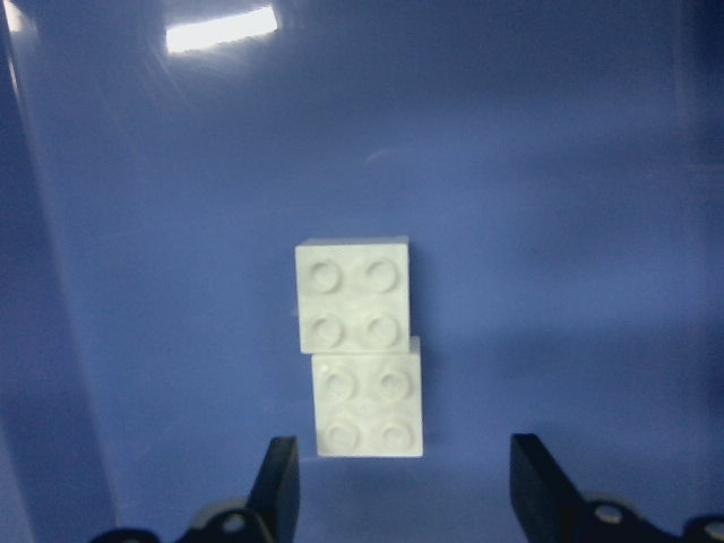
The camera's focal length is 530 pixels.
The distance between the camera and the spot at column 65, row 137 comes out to 0.17 m.
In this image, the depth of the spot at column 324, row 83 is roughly 0.16 m.
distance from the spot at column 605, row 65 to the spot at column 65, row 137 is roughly 0.17 m
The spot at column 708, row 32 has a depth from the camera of 0.15 m.
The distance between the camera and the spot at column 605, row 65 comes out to 0.15 m.
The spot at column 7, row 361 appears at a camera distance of 0.16 m.
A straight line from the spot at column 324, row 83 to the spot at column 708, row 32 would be 0.11 m long.
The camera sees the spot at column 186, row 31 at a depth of 0.16 m.
